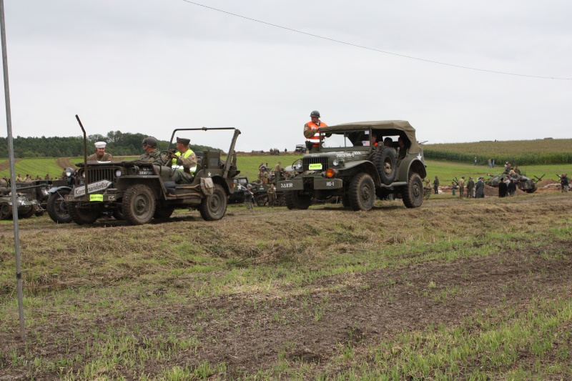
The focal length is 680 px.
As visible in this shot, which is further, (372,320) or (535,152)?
(535,152)

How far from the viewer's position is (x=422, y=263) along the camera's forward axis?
963 cm

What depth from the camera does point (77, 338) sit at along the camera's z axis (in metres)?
5.70

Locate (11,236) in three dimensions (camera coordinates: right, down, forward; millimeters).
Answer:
(-4338, 735, 10789)

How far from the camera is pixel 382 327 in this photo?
19.4ft

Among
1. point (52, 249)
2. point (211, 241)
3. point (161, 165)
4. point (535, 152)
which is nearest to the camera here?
point (52, 249)

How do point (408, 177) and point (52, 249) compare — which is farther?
point (408, 177)

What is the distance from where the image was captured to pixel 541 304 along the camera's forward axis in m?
6.58

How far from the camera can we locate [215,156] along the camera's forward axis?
15.2 m

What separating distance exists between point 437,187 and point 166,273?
32024 mm

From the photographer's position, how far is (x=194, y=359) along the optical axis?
16.6 ft

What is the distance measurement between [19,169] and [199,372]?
46068 mm

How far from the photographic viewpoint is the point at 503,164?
74.2 metres

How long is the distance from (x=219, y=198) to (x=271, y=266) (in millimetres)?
5751

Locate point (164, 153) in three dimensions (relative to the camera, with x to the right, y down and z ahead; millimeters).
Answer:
(-2566, -787, 14438)

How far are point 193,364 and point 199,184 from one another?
9811 mm

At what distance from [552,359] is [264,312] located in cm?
269

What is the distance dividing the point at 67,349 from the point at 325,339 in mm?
2050

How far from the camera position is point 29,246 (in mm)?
9883

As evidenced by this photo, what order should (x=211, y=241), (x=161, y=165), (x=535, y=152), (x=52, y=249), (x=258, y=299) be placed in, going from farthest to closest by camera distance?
1. (x=535, y=152)
2. (x=161, y=165)
3. (x=211, y=241)
4. (x=52, y=249)
5. (x=258, y=299)

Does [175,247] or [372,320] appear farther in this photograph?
[175,247]

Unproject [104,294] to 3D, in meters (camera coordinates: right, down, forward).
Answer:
(-2.10, 1.21, 7.89)

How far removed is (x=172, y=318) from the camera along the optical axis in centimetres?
635
